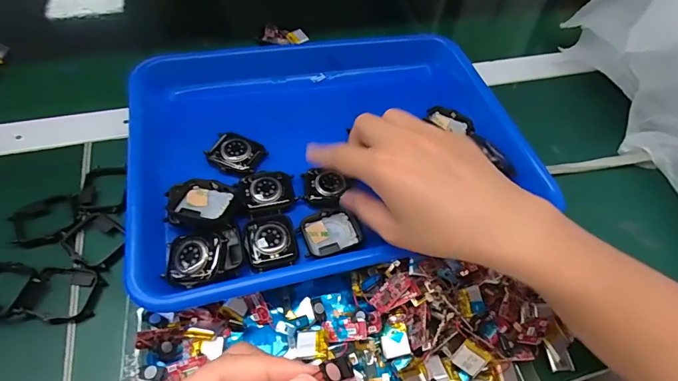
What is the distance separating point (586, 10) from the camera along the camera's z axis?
1.500 feet

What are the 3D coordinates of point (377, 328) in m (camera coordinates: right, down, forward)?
(0.026, 0.092, 0.268)

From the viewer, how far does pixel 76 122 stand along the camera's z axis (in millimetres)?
378

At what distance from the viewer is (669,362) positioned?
228 mm

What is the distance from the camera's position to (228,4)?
86.75 inches

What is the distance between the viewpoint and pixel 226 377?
0.16 metres

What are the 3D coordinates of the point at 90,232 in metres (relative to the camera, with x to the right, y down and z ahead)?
(-0.193, 0.033, 0.311)

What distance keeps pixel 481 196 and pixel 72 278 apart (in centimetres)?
28.6

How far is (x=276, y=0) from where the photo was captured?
2.30 m

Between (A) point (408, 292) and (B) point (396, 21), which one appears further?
(B) point (396, 21)

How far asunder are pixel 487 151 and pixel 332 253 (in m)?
0.16

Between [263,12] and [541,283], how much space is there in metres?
2.42

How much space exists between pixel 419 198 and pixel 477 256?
0.151 ft

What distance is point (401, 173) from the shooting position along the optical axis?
0.769 feet

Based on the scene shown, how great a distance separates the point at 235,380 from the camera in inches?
6.21

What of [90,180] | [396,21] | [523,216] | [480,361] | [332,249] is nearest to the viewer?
[523,216]

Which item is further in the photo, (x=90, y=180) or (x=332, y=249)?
(x=90, y=180)

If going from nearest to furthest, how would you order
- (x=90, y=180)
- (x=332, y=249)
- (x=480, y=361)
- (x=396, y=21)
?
1. (x=480, y=361)
2. (x=332, y=249)
3. (x=90, y=180)
4. (x=396, y=21)

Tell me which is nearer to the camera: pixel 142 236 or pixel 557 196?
pixel 142 236

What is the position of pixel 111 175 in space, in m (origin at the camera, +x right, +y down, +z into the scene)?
(-0.197, -0.013, 0.347)

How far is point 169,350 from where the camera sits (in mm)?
256

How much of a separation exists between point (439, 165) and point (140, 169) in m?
0.22

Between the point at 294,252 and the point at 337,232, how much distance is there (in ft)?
0.12
